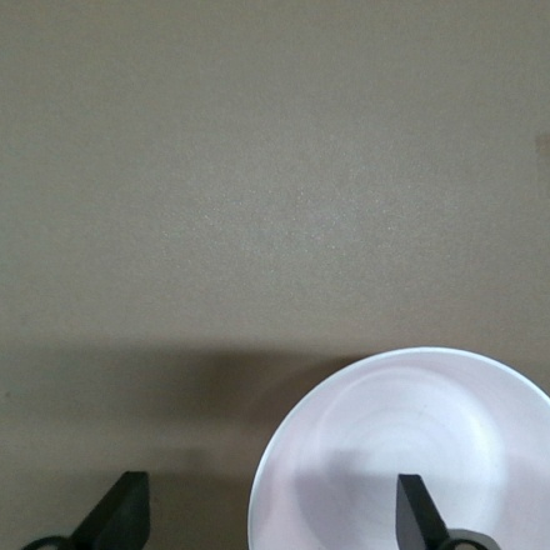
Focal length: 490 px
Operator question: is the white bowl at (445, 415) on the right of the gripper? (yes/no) yes
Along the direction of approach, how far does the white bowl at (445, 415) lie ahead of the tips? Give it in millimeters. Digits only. 40
